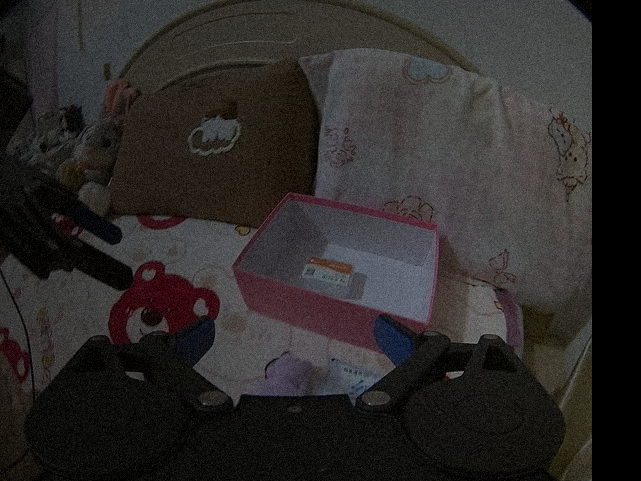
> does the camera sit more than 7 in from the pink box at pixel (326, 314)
yes
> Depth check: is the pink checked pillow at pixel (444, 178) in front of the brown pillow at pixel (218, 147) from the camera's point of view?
yes
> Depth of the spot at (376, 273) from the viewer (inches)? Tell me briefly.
Roughly 19.6 in.
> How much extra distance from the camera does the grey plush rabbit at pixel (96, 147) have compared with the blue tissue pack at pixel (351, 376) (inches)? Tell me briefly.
11.7 in, approximately.
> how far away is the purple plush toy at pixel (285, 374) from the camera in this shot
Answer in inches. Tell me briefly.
13.8 in.
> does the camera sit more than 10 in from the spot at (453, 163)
yes
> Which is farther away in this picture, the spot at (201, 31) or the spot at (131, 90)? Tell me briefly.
The spot at (131, 90), I'd say.
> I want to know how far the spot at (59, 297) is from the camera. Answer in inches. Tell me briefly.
19.4 in.
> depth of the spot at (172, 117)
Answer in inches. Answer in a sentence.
The camera is 22.6 in from the spot at (172, 117).
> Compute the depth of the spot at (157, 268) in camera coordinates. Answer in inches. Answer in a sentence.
I'd estimate 21.7 in.
